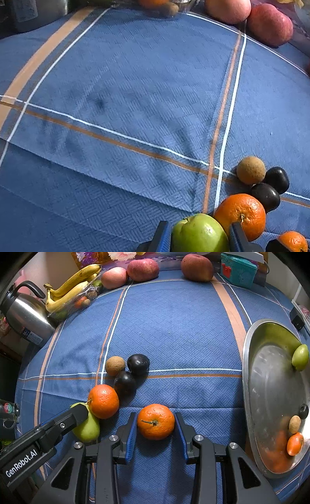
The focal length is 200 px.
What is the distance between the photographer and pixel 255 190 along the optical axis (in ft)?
0.458

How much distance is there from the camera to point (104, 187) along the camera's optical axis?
0.461 feet

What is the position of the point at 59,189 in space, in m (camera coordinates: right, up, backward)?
(-0.078, -0.044, -0.136)

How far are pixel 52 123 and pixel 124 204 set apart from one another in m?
0.097

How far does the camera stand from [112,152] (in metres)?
0.155

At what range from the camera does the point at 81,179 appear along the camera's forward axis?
0.142 meters

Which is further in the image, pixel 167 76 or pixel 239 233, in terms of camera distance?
pixel 167 76

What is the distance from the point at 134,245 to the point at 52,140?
0.362 ft

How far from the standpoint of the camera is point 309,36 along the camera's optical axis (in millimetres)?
268

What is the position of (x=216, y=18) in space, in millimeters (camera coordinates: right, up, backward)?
(84, 178, -268)

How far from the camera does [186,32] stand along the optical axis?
0.240 metres

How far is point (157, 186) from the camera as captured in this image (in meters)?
0.145

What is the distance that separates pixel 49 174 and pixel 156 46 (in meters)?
0.172

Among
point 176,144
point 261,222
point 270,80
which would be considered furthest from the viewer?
point 270,80

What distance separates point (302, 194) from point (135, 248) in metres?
0.178

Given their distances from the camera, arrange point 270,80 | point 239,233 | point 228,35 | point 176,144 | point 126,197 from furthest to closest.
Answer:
point 228,35 > point 270,80 > point 176,144 > point 126,197 > point 239,233

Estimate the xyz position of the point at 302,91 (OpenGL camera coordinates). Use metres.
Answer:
(0.213, 0.066, -0.230)

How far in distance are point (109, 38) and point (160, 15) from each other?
0.275ft

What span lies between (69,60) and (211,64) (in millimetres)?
162

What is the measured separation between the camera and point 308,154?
0.179 m

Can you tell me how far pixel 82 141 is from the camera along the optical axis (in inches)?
6.15

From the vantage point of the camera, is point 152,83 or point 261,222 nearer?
point 261,222
